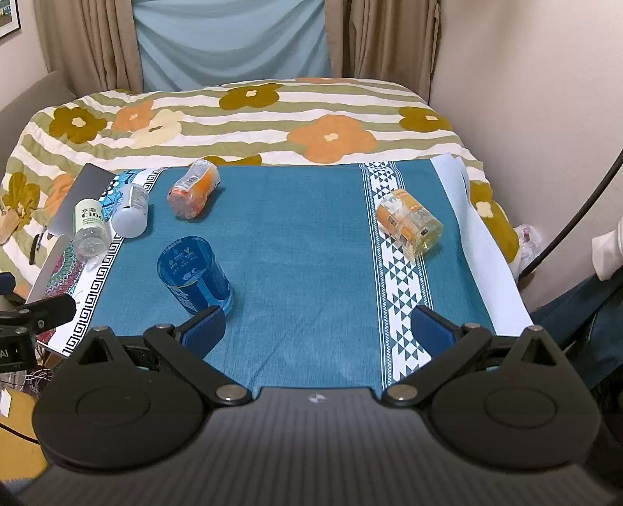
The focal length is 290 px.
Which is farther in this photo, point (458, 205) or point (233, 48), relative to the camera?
point (233, 48)

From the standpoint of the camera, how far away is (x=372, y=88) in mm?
1199

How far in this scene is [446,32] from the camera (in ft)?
3.336

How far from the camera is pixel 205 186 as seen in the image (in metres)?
0.423

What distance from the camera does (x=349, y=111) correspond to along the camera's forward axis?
3.370 feet

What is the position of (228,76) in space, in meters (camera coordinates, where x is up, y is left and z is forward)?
(0.952, 0.508, 1.466)

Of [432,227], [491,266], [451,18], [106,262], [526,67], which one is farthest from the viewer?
[451,18]

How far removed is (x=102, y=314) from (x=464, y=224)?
527mm

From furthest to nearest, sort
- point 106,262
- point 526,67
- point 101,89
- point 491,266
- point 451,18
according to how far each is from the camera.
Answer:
point 101,89, point 451,18, point 526,67, point 106,262, point 491,266

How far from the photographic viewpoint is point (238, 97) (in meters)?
1.107

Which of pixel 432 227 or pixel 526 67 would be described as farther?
pixel 526 67

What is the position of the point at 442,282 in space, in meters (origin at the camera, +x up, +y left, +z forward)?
(-0.057, -0.168, 0.353)

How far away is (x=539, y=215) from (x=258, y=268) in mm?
824

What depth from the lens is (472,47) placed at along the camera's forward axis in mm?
857

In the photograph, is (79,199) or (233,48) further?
(233,48)

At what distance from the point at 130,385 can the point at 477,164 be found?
0.917 metres

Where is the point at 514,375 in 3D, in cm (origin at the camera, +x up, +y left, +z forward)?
(-3.3, -4.8, 5.3)

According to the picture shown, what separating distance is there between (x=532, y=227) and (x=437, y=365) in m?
0.922

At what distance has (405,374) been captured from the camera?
0.918ft

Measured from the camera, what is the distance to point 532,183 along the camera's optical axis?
0.706 m

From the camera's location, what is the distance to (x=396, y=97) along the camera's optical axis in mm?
1152

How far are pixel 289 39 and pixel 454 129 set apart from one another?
1002 millimetres

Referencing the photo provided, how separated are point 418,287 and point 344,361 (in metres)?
0.135
